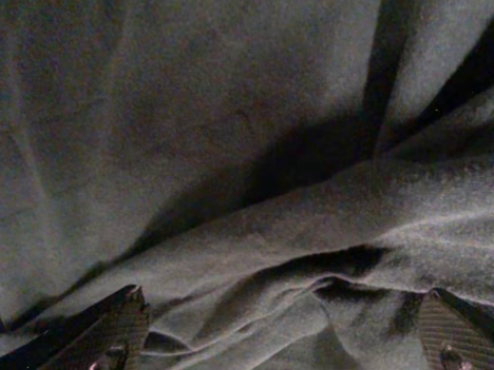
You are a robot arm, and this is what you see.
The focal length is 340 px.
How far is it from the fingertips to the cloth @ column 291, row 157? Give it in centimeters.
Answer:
5.4 cm
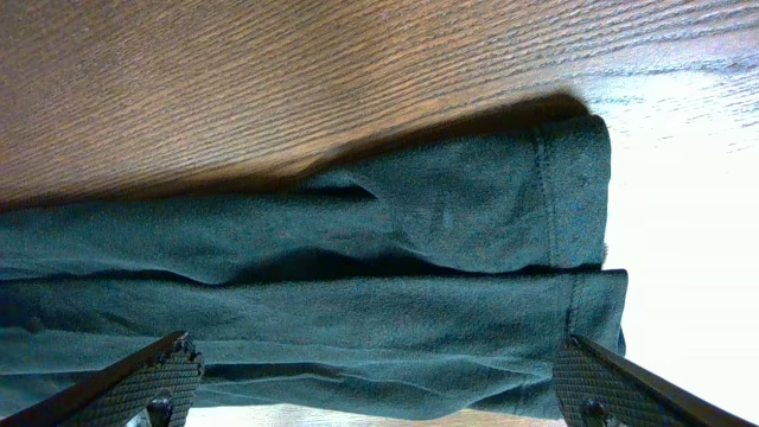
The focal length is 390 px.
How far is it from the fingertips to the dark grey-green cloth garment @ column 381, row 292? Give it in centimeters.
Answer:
9.9 cm
